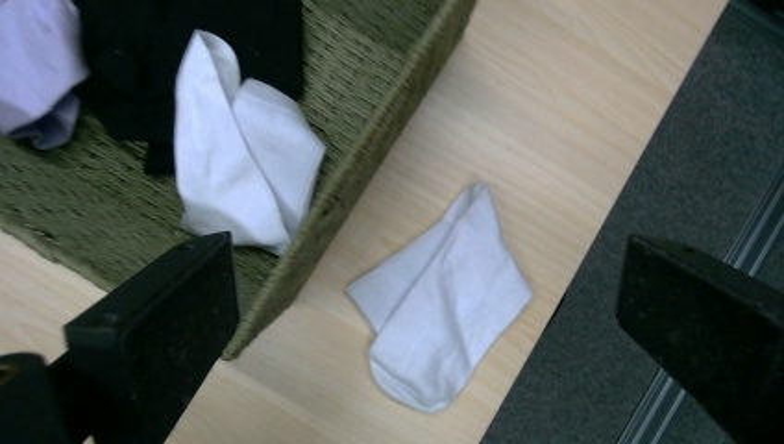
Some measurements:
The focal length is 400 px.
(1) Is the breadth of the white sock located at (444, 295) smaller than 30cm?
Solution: Yes.
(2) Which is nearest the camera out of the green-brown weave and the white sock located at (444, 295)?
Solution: green-brown weave
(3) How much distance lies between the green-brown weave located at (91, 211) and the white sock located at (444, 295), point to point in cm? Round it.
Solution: 25
